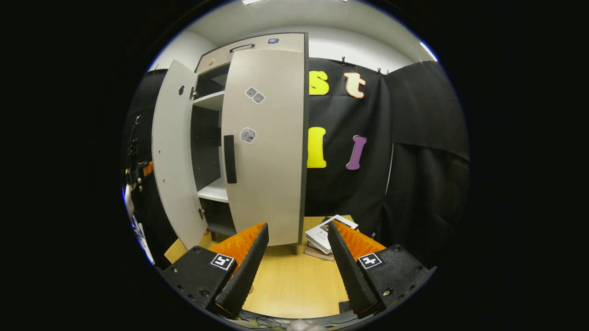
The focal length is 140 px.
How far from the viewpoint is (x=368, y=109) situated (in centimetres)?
84.9

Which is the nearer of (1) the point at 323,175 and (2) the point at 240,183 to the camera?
(2) the point at 240,183

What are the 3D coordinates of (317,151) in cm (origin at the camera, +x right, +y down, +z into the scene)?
(15.7, -19.9, 95.7)

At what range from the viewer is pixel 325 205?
107.5 centimetres

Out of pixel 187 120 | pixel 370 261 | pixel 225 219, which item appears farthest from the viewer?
pixel 225 219

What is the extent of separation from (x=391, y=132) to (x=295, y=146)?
0.974 metres

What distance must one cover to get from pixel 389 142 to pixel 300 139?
918 mm

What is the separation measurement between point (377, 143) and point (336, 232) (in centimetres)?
106.4

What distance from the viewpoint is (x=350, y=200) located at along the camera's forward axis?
1058 millimetres

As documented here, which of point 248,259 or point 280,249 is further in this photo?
point 280,249

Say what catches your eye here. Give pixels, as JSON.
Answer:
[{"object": "panel", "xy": [172, 156]}, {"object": "table", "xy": [290, 281]}]

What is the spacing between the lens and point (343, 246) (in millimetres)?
94

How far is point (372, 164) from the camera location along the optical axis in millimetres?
965

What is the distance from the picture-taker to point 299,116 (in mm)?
377

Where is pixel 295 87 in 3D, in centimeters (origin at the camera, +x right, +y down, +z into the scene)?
(0.1, -31.4, 34.1)

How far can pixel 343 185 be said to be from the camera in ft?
3.370

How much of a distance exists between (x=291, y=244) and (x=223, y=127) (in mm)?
571

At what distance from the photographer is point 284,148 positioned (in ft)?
1.334
